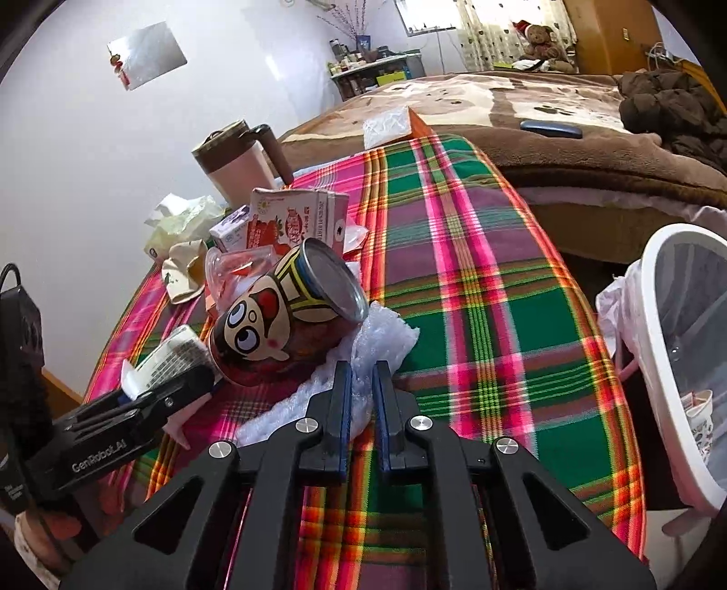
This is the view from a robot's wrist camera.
### How far from the camera would you say the spot at pixel (352, 283) is?
14.1 cm.

### I want the one farther from the camera, the spot at pixel (543, 322) or the spot at pixel (526, 214).
The spot at pixel (526, 214).

### please estimate depth for the spot at pixel (510, 91)
72.8 cm.

